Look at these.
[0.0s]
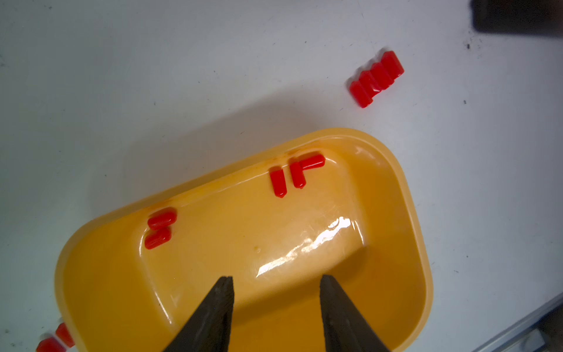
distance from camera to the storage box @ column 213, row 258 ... 7.7 inches.
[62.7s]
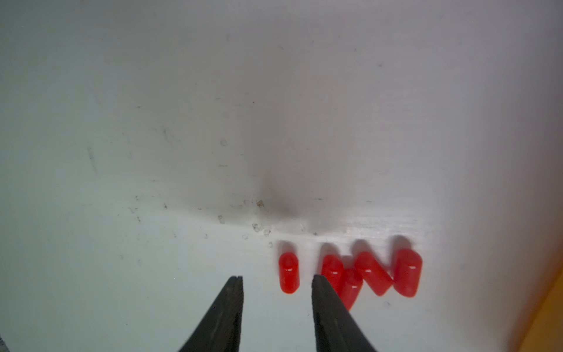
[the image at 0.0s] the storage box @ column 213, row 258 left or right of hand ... Left.
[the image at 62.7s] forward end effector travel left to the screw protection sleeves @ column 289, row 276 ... 0.6 inches.
